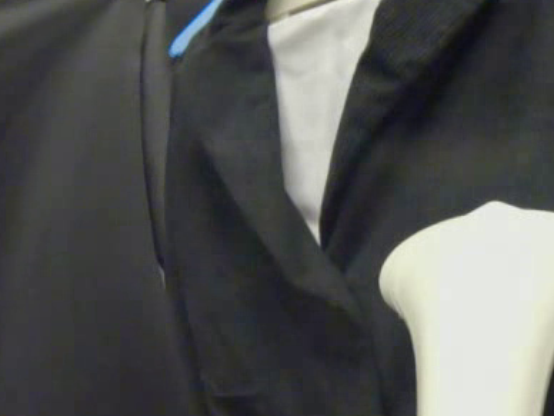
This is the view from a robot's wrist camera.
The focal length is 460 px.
- Give me the direct distance from pixel x=329, y=37 to pixel x=142, y=119. Measure in mm.
= 849
- Give me the direct distance from pixel x=384, y=130 to pixel x=89, y=235. Measure in mm.
= 827
- Give me the direct distance from pixel x=354, y=137 to pixel x=514, y=116. Measure in mm.
= 85
- Okay, pixel x=384, y=130 versus pixel x=142, y=119: which one's closer to the camera?
= pixel x=384, y=130
- How far into the scene is pixel x=379, y=253, counting from the camera? Measure in mm.
= 250
